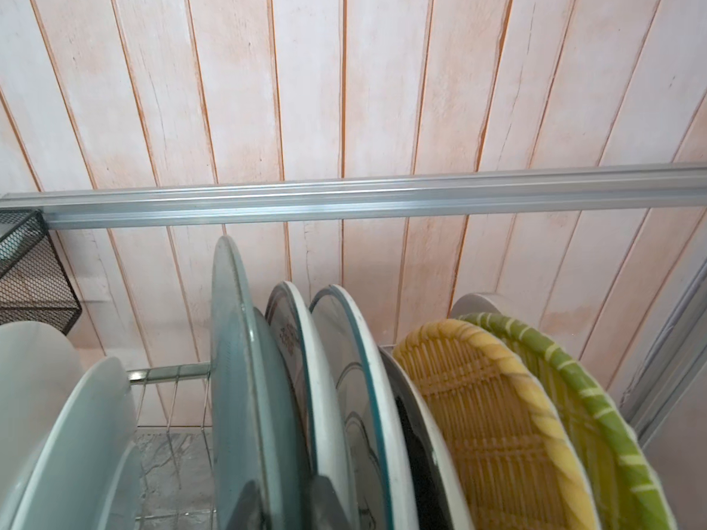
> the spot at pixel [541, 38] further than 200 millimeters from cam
yep
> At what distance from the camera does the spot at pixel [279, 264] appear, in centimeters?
50.2 centimeters
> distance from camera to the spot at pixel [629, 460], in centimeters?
13.6 centimeters
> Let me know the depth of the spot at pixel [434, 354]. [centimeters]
20.9 centimeters
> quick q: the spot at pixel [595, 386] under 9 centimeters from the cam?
nope
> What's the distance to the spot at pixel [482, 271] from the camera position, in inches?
20.4 inches
